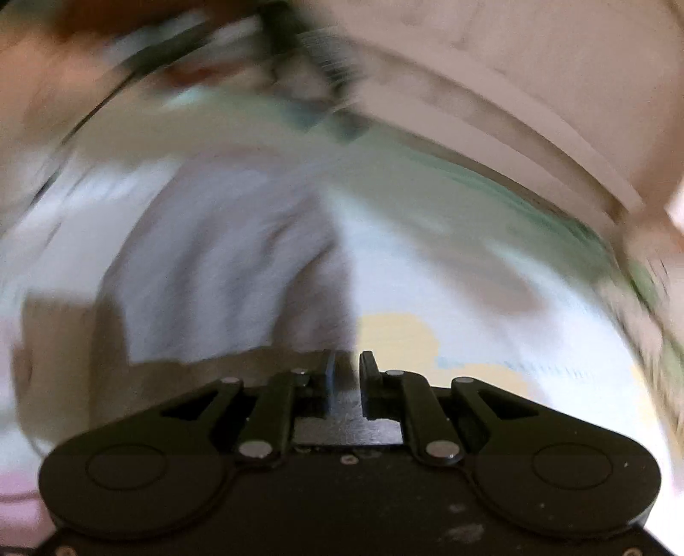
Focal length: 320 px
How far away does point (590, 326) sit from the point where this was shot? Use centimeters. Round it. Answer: It's roughly 33 cm from the lens.
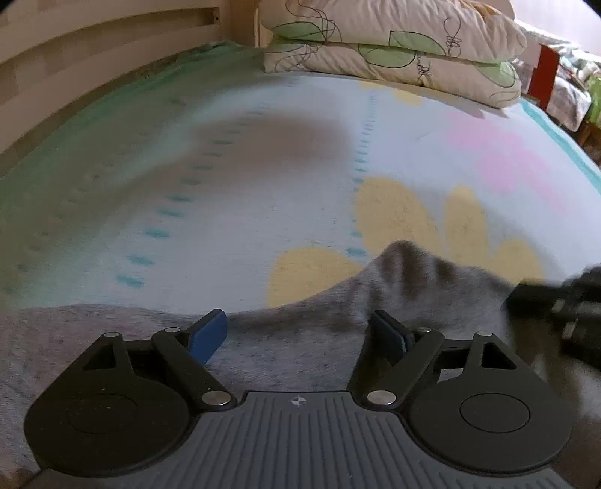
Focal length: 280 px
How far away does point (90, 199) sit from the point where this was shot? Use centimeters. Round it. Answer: It's roughly 22 cm from the lens.
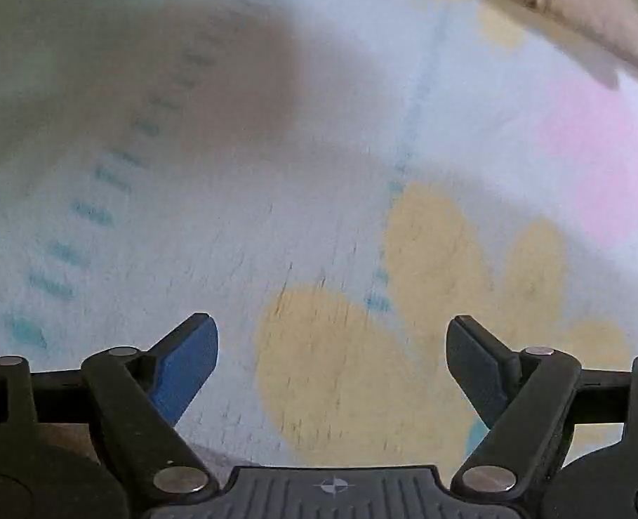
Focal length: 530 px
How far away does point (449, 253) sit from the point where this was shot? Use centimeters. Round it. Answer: It's roughly 28 cm from the lens.
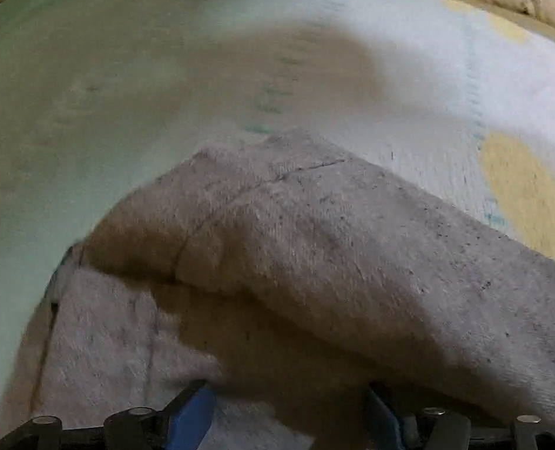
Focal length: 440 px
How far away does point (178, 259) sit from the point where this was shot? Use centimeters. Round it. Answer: It's roughly 15 cm from the lens.
